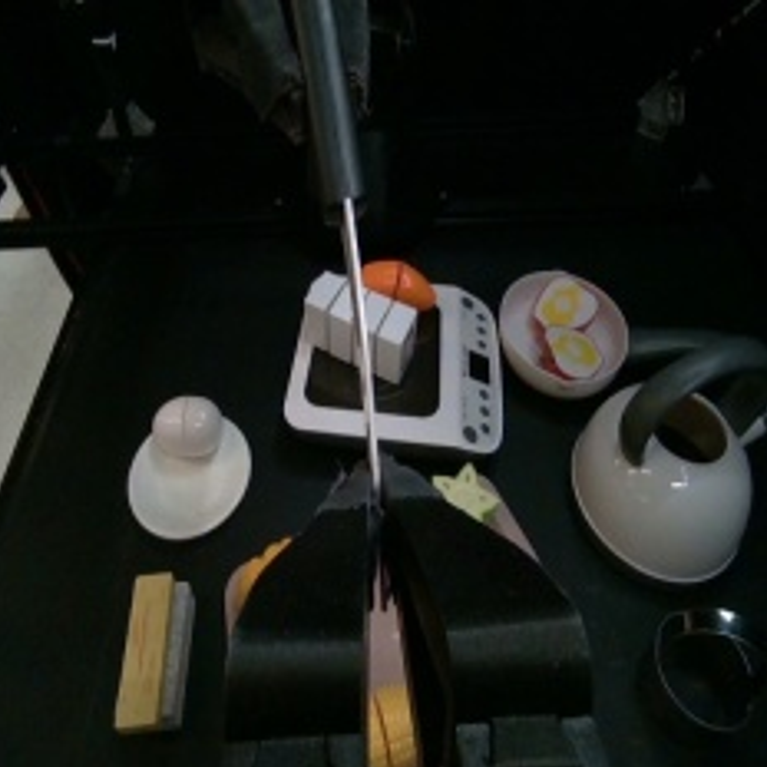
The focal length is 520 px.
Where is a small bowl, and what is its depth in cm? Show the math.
Position in the image: (520, 328)
Opposite edges: (500, 335), (626, 335)
Span in pixels = 626 - 500 = 126 px
Actual span ≈ 12.8 cm
Distance from the camera = focal length · actual span / span in pixels = 520 · 12.8 / 126 = 52.8 cm
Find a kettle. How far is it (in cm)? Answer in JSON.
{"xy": [659, 471], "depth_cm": 39.5}
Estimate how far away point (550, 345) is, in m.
0.53
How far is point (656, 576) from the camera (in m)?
0.40
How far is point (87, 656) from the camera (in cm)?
37.8
